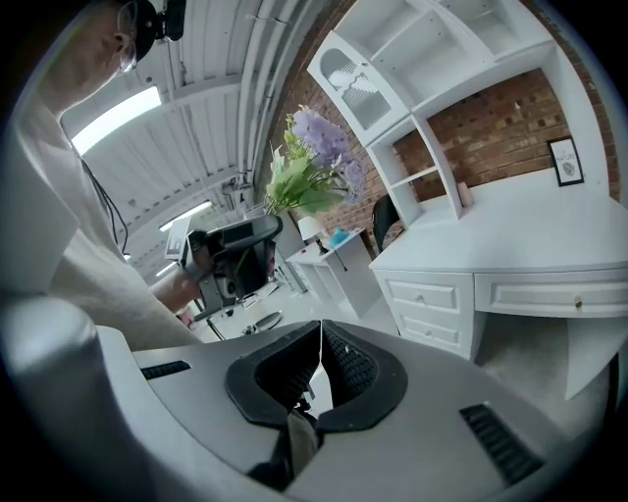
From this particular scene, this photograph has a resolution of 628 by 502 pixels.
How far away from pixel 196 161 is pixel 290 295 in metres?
2.943

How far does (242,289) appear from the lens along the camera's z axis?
206 millimetres

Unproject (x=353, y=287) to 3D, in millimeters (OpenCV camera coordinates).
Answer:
(312, 353, 1337)

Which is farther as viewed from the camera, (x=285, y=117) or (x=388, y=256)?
(x=285, y=117)

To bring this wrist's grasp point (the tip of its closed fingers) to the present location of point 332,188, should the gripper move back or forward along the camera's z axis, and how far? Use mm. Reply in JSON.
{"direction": "forward", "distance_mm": 84}

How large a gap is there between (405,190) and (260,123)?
194.1cm

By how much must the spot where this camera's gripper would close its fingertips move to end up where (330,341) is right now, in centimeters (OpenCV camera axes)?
(1.4, 0.9, -1.6)

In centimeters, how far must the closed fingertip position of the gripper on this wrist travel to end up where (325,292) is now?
199.3

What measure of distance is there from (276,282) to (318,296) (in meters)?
1.838

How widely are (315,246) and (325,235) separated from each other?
0.824 ft

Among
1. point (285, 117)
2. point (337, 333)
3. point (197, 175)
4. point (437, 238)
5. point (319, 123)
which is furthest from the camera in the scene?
point (197, 175)

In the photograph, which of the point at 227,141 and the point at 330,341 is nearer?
the point at 330,341

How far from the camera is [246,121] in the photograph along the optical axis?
135.8cm

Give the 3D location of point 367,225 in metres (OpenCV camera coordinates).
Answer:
(0.461, -0.234, 1.396)

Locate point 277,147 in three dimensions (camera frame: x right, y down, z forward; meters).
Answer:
(-0.618, -1.475, 1.837)

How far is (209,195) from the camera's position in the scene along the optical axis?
9.803 feet

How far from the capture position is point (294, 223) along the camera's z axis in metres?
2.652

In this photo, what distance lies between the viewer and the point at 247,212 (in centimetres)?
284.3

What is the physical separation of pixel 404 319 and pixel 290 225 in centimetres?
233.6

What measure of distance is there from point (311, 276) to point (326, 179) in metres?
1.846

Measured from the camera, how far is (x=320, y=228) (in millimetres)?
1266

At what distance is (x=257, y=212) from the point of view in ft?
9.592

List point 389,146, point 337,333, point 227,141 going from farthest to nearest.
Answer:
point 227,141
point 389,146
point 337,333

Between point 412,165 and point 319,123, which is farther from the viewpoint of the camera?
point 412,165

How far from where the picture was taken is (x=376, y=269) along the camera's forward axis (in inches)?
23.62

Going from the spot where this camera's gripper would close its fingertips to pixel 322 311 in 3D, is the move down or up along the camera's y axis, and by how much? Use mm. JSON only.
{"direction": "down", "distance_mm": 745}

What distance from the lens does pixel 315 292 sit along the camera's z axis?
6.683ft
